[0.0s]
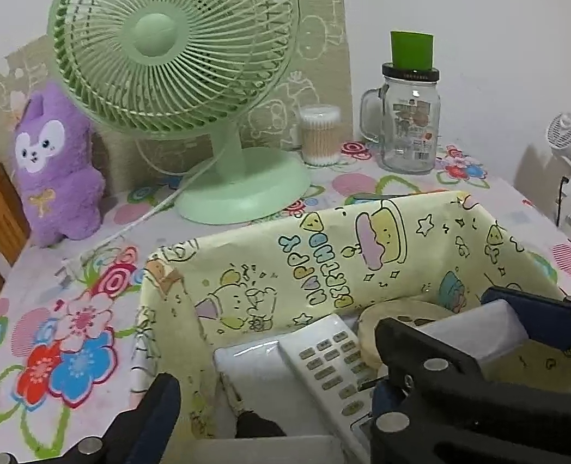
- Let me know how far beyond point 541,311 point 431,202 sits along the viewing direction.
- Point 431,202 is farther by 8.6cm.
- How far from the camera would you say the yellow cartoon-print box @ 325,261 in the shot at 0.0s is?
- The yellow cartoon-print box @ 325,261 in the shot at 0.0s sits about 19.5cm away.
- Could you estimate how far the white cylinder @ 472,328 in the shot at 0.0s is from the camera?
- 11.6cm or so.
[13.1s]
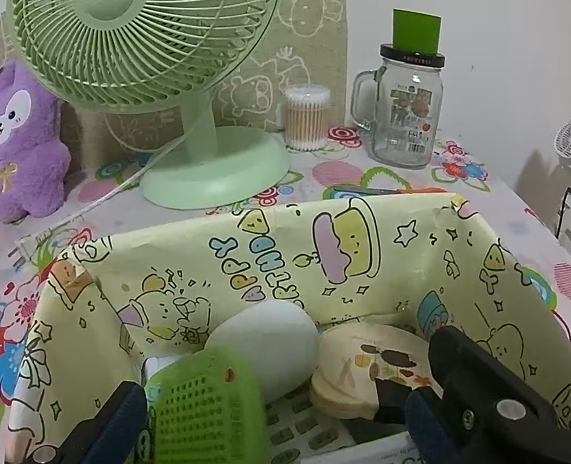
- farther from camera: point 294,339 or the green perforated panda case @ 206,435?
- point 294,339
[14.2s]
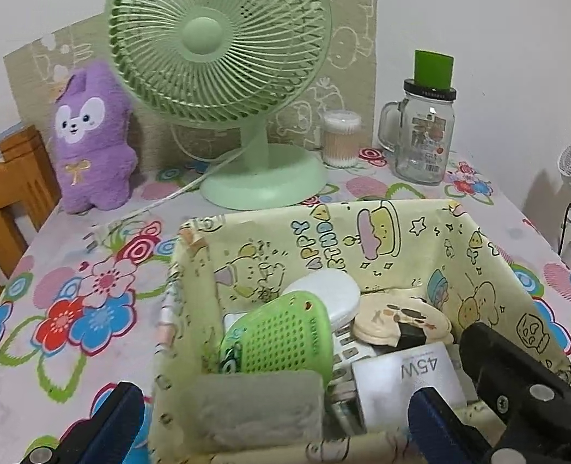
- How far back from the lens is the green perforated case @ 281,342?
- Around 18.7cm.
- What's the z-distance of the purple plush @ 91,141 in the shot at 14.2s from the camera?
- It's roughly 39.4cm from the lens.
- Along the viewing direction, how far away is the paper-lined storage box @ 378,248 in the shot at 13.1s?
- Roughly 15.8cm from the viewpoint.
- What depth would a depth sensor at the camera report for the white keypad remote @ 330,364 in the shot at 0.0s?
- About 18.2cm from the camera.
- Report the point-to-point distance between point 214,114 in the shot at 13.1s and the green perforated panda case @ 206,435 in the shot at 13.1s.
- approx 42.8cm
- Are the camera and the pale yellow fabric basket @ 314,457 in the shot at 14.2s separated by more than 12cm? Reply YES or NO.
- NO.
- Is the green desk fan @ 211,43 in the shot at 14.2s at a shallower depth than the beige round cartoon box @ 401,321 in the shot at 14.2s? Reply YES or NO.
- NO.
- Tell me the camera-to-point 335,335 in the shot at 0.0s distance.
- Roughly 19.7cm from the viewpoint.
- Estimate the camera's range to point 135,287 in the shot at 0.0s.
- Maybe 29.9cm.
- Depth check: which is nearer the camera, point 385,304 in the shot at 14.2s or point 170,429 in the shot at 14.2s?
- Point 170,429 in the shot at 14.2s.
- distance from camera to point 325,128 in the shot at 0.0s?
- Estimated at 43.2cm.
